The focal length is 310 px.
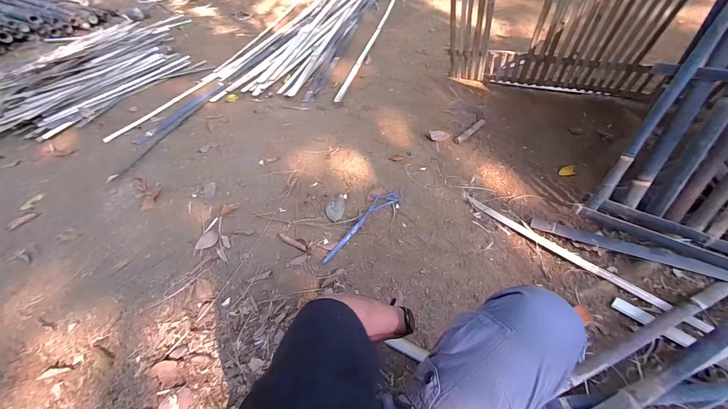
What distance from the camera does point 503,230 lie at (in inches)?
43.63

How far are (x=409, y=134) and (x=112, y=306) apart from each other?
1.317 meters

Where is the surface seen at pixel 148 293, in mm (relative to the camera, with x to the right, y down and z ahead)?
(-717, 296, 1025)

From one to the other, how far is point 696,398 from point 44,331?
1.804 meters

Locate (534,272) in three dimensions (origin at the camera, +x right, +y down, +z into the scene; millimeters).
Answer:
(558, 221, 1005)

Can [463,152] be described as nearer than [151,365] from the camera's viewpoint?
No

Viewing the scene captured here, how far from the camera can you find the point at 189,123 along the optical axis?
1686 millimetres

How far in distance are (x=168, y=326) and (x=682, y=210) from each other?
1.624 meters

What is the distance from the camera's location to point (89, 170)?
4.793 feet

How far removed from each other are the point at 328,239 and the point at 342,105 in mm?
910

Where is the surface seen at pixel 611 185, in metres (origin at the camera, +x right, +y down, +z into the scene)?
(0.822, -0.062, 1.020)

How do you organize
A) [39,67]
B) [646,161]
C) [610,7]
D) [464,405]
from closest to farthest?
[464,405], [646,161], [610,7], [39,67]

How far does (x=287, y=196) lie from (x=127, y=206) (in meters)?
0.696

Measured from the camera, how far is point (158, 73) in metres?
1.993

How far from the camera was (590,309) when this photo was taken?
0.920 m

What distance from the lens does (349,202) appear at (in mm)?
1232

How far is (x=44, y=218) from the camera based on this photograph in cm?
131.0

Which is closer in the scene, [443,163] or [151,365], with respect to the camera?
[151,365]

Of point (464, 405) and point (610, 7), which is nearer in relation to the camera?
point (464, 405)

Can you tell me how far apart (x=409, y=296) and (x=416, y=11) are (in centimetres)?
234.1

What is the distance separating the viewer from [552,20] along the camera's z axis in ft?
4.356

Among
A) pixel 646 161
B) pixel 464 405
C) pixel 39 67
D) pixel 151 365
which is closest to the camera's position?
pixel 464 405

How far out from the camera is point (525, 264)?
1026mm
